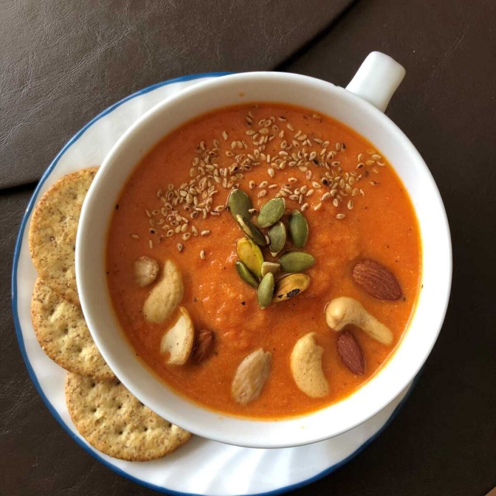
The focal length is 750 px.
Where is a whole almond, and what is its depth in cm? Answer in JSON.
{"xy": [376, 280], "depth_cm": 25.2}
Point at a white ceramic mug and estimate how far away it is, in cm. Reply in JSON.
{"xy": [341, 108], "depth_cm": 24.6}
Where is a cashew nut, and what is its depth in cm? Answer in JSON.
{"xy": [356, 317], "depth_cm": 25.0}
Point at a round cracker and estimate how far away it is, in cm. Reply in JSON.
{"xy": [59, 231], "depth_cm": 27.5}
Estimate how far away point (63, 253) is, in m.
0.273
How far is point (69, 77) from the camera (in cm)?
29.5
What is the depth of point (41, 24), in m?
0.298
